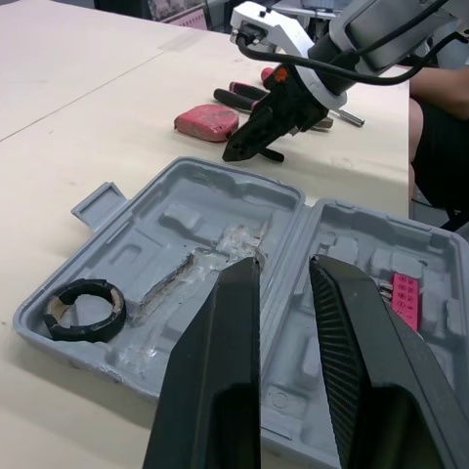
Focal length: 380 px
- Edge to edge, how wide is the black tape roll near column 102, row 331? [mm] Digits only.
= 43
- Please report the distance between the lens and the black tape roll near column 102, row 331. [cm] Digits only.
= 20.6
